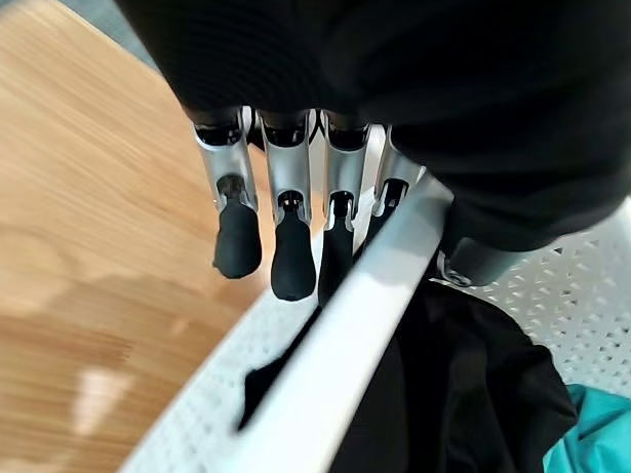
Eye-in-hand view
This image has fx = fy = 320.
measured depth of the spot at <511, 251> (millimeters)	82
farther of the spot at <225, 243> and the spot at <282, 170>	spot at <282, 170>
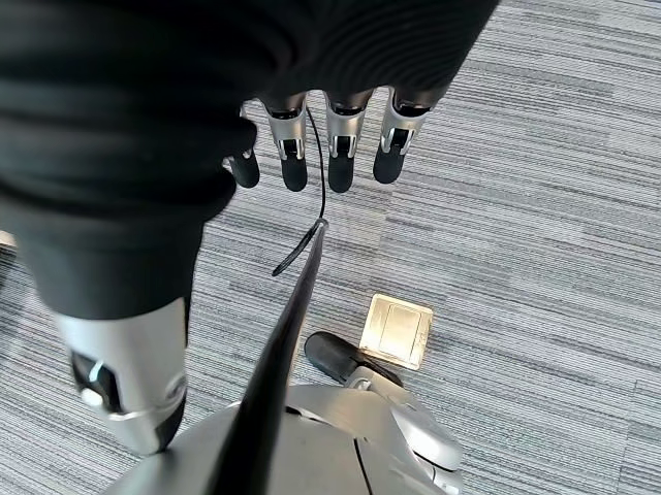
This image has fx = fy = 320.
measured depth of the spot at <464, 23> (millimeters)	71
